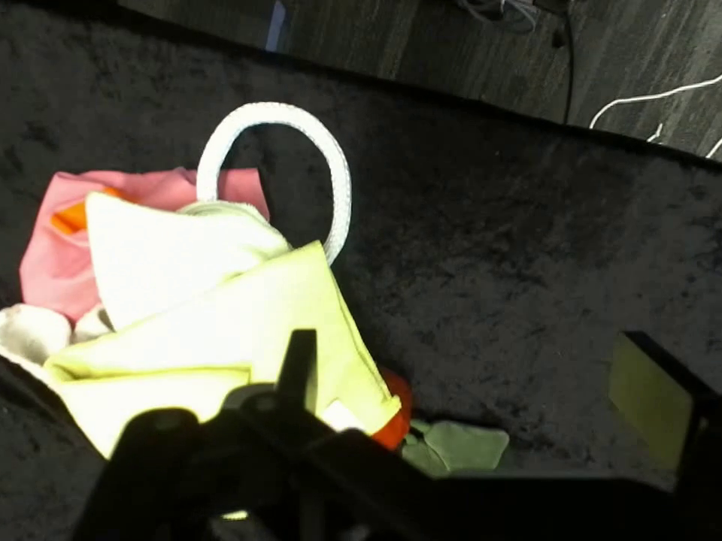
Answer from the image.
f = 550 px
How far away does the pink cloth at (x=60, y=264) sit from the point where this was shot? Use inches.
approx. 15.2 in
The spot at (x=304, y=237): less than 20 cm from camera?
no
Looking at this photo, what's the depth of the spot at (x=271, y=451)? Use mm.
approx. 103 mm
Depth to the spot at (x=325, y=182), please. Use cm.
approx. 42.4 cm
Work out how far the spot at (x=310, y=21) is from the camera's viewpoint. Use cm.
approx. 125.8 cm
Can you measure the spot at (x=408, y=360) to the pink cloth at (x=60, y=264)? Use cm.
approx. 28.5 cm
